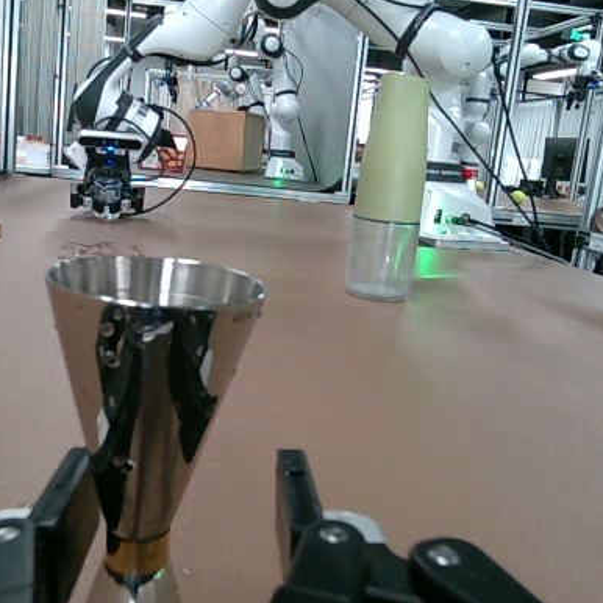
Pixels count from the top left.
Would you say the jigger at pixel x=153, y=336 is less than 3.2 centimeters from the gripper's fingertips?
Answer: no
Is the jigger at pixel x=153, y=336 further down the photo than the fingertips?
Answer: no
